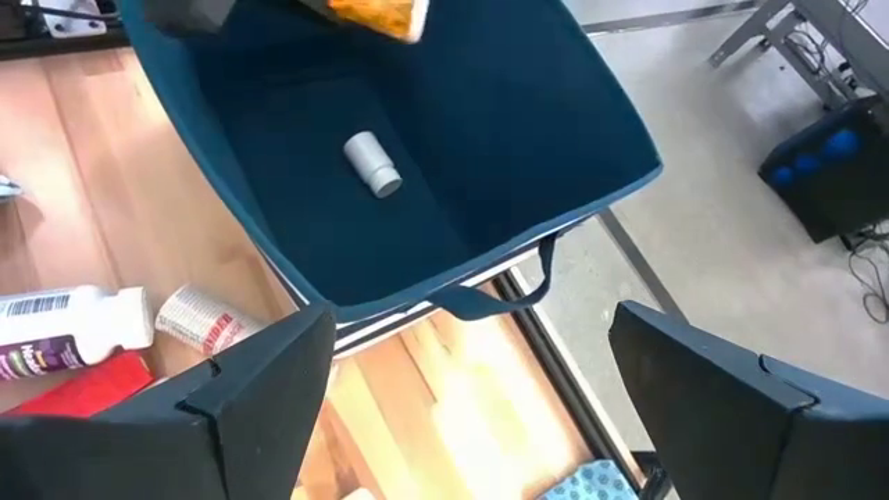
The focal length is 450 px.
the white pill bottle located at column 65, row 325 left-right relation to gripper:
Left
end effector to the white pill bottle located at column 65, row 325 axial:
21 centimetres
